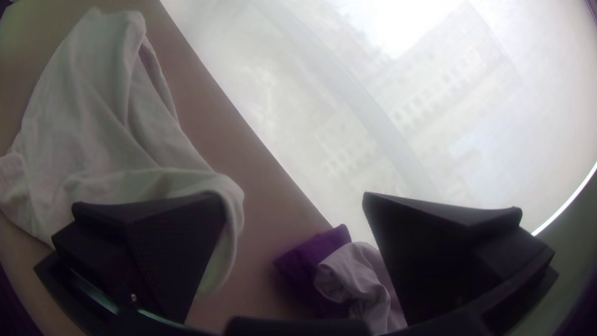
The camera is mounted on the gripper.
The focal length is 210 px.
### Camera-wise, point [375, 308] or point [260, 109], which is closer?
point [375, 308]

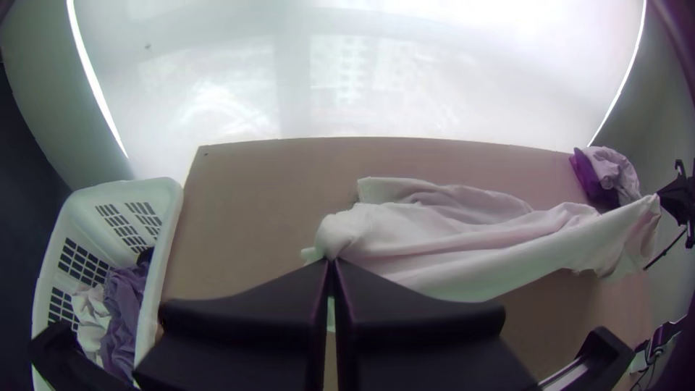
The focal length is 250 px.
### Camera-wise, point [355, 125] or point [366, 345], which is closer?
point [366, 345]

